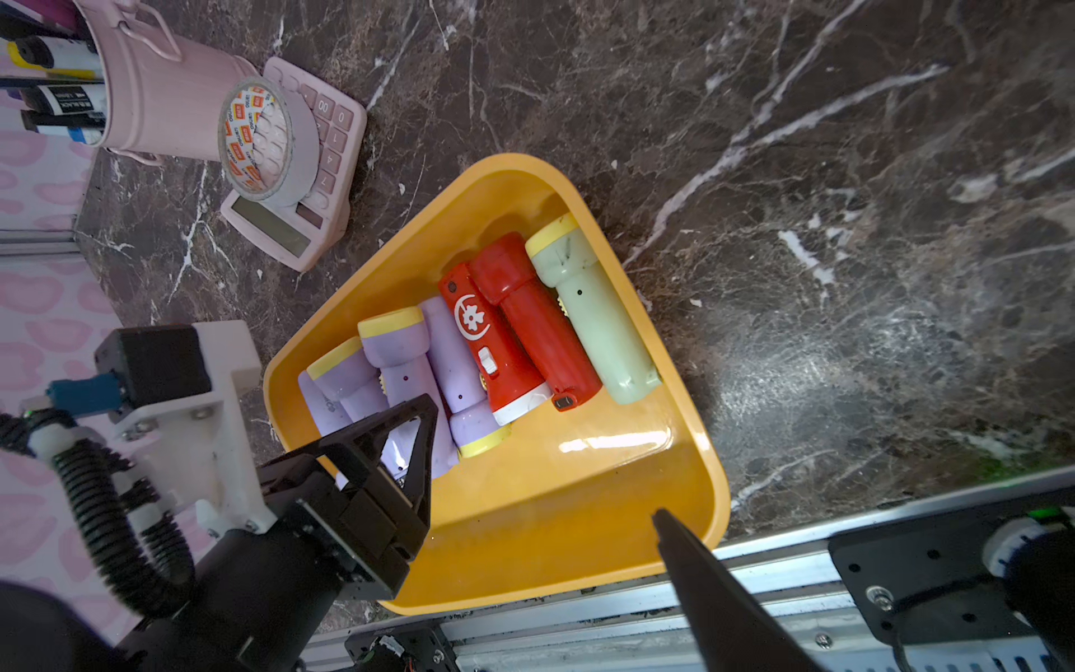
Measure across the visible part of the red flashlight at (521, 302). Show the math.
Actual size ≈ 12.2 cm
Edge pixels: (490, 244), (578, 405)
Apparent size = √((578 − 490)² + (405 − 244)²) = 183 px
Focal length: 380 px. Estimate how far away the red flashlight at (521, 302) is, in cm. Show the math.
Distance = focal length × actual size / apparent size = 380 × 12.2 / 183 = 25.3 cm
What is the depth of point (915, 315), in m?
0.22
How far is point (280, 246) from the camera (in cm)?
36.3
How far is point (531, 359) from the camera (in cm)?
27.4
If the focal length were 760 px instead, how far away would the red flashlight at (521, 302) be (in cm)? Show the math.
Distance = focal length × actual size / apparent size = 760 × 12.2 / 183 = 50.7 cm
